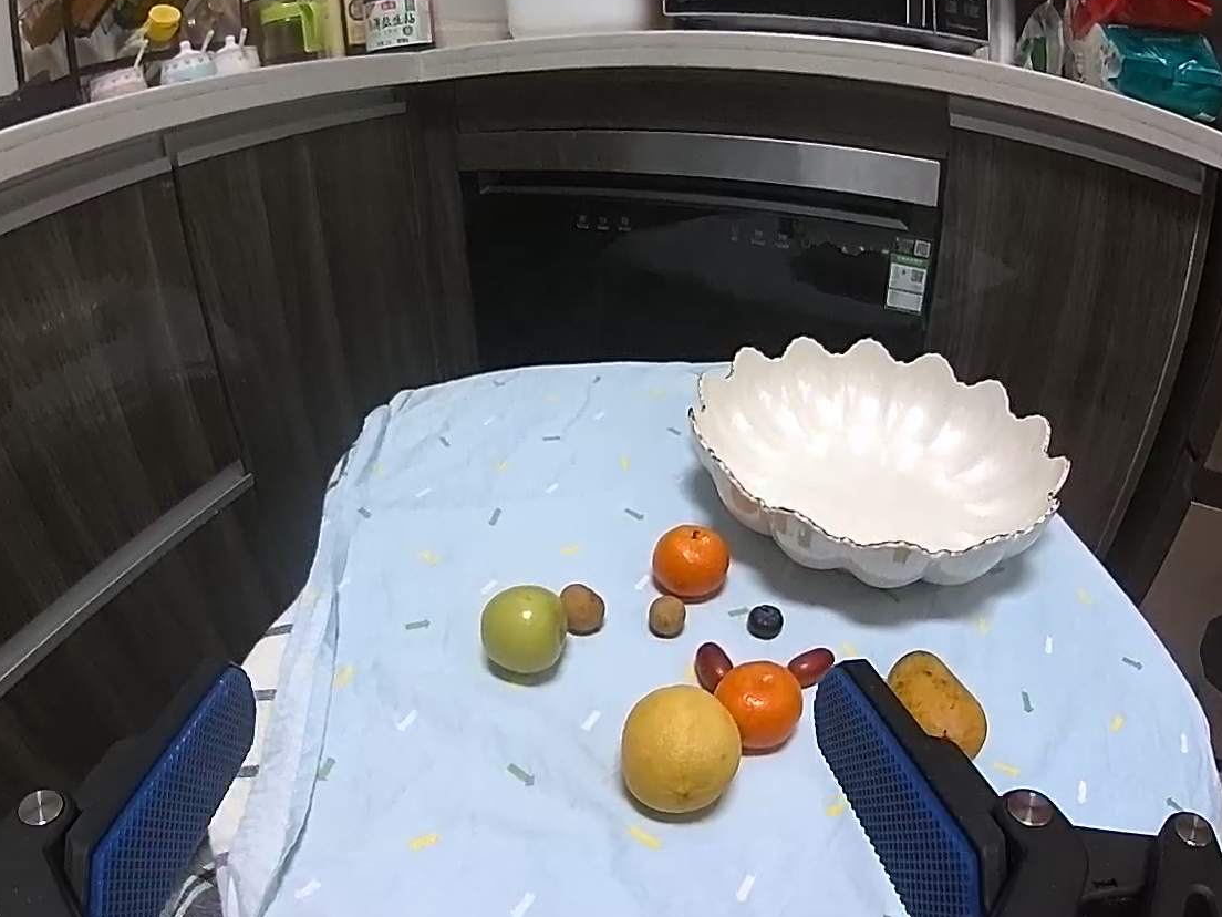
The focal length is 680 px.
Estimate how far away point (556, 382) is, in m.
0.65
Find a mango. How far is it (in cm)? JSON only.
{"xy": [939, 699], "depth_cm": 27.6}
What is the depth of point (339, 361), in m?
0.78
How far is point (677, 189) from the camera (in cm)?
71.4
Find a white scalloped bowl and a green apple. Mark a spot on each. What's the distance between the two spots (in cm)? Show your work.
White scalloped bowl: at (881, 461), depth ≈ 50.0 cm
Green apple: at (524, 629), depth ≈ 34.1 cm
Offset in the image plane ≈ 29.9 cm
Depth offset = 50.0 − 34.1 = 15.9 cm
Total distance = √(offset in the image plane² + depth offset²) = √(29.9² + 15.9²) = 33.9 cm
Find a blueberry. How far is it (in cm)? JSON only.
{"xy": [765, 621], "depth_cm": 36.8}
